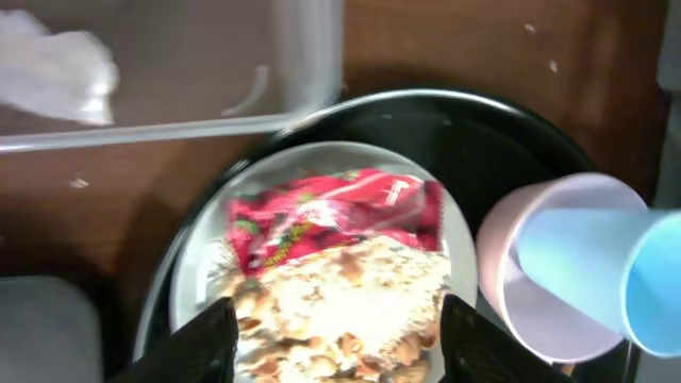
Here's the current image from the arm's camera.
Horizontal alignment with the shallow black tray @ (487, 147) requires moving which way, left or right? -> right
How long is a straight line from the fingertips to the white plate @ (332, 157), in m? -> 0.124 m
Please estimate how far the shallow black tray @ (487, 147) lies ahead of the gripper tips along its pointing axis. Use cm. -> 16.6 cm
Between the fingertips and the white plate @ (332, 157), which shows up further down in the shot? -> the fingertips
